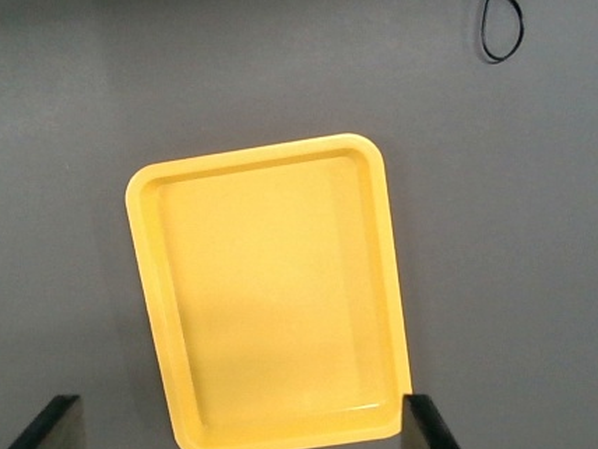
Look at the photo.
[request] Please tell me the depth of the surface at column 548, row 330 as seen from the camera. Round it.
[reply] 24 inches
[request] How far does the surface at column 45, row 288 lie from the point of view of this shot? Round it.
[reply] 23 inches
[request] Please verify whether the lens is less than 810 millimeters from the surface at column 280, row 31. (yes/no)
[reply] yes
